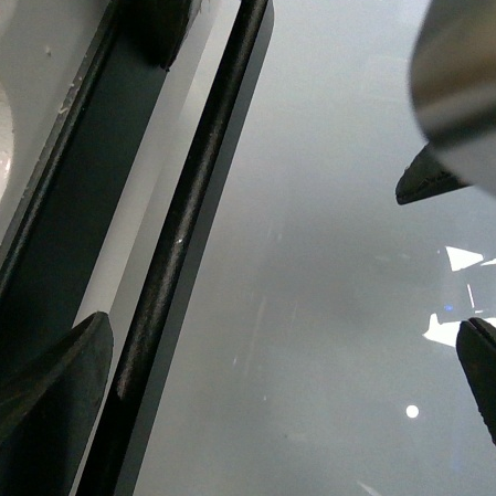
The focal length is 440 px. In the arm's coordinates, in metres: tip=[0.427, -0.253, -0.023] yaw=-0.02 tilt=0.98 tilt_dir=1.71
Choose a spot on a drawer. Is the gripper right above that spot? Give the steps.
Drawer: pixel (32, 111)
Going straight down, the gripper lands at: (314, 395)
Error right in the image ~ -0.044 m
Error up in the image ~ 0.035 m
Image right, in the arm's axes = (cos(yaw), sin(yaw)) = (cos(-0.02), sin(-0.02)) = (1.000, -0.020)
Image up, in the arm's axes = (-sin(yaw), cos(yaw)) = (0.020, 1.000)
Move = error right * image right + error up * image up = -0.044 * (1.000, -0.020) + 0.035 * (0.020, 1.000) = (-0.043, 0.036) m
Goal = tip + move = (0.427, -0.253) + (-0.043, 0.036) = (0.384, -0.217) m
Distance to move = sqrt((-0.043)**2 + 0.036**2) = 0.056 m
Lined up (within 0.02 m)? 0.056 >= 0.02, so no
